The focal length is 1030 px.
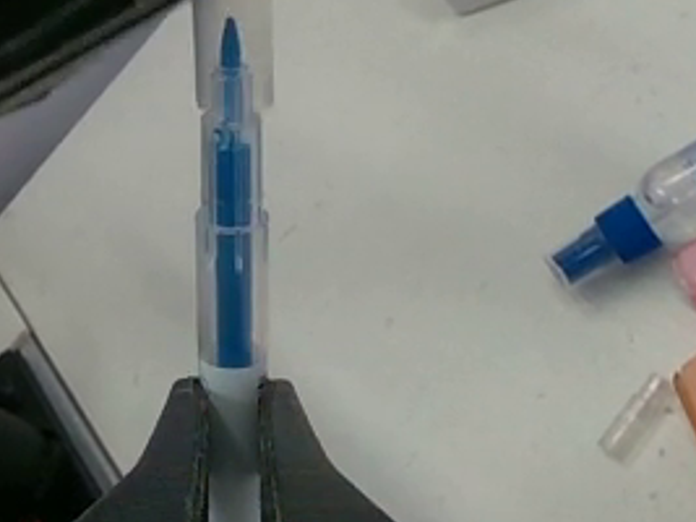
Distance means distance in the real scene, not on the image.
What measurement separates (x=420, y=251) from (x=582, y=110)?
9.5 centimetres

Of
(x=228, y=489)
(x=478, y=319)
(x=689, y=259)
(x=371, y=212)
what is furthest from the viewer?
(x=371, y=212)

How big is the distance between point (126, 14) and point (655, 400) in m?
0.302

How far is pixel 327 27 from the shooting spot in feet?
2.007

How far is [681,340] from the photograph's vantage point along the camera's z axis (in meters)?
0.386

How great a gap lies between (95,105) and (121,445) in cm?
29.3

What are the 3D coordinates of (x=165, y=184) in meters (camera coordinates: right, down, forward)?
(-0.113, -0.047, 0.624)

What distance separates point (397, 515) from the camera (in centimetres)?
41.4

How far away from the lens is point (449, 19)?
1.807 feet

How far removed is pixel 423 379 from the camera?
44.1 cm

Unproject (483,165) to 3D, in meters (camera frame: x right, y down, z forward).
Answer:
(0.062, -0.044, 0.485)

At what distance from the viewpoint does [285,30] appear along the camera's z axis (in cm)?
63.4

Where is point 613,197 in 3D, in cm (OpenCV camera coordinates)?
(10.9, -2.6, 43.5)

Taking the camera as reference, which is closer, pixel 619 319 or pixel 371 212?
pixel 619 319

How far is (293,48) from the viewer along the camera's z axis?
62.0cm

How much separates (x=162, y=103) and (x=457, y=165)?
257mm

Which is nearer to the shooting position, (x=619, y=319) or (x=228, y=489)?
(x=228, y=489)

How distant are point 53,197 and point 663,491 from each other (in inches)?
18.57

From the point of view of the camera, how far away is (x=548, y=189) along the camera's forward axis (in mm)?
457

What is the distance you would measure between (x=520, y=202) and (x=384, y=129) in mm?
103

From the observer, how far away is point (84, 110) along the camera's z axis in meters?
0.775

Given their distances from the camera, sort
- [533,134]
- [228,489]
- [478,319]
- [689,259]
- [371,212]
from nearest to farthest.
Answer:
[228,489], [689,259], [478,319], [533,134], [371,212]

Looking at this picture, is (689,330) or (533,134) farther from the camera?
(533,134)
